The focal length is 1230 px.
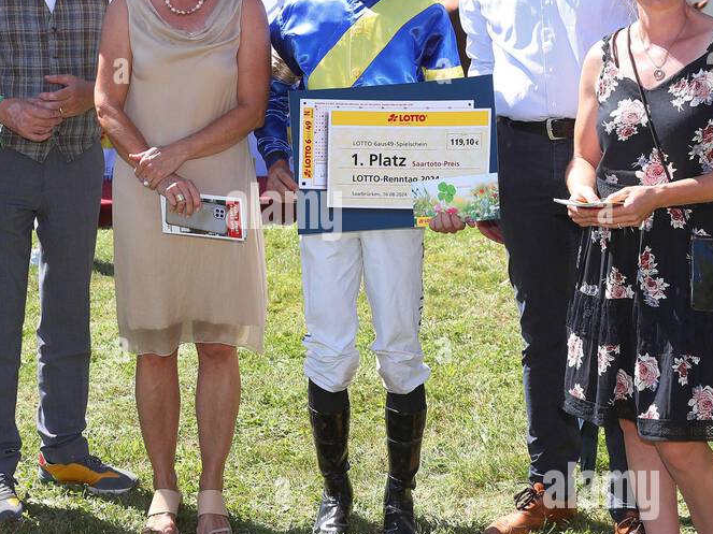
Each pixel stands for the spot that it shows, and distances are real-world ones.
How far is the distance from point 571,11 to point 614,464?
1.57 m

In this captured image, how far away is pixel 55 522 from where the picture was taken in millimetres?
4393

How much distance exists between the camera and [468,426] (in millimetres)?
5424

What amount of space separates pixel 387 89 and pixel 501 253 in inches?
202

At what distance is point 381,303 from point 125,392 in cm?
219

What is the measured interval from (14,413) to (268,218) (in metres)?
1.24

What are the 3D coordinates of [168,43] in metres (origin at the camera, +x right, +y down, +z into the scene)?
(-0.61, -0.73, 3.99)

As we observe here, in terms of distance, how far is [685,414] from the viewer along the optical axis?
343 centimetres

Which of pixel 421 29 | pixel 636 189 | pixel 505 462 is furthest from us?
pixel 505 462

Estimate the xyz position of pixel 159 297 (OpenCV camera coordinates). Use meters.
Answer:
(-0.66, 0.10, 4.12)

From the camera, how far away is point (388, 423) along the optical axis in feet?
14.1

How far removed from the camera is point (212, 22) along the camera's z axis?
13.1ft

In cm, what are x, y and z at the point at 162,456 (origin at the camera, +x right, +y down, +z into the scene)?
(-69, 67, 436)

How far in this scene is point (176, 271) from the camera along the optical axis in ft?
13.6

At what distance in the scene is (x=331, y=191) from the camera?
4.00m

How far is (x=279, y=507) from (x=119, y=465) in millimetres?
800

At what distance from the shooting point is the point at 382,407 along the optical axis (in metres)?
5.62

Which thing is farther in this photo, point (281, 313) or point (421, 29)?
point (281, 313)

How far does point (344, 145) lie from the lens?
13.0 ft

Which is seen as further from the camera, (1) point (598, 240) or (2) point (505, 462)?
(2) point (505, 462)

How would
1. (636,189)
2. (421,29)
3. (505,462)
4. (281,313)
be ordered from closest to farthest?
(636,189) < (421,29) < (505,462) < (281,313)

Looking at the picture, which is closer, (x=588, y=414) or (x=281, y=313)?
(x=588, y=414)

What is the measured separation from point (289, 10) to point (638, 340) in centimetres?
159
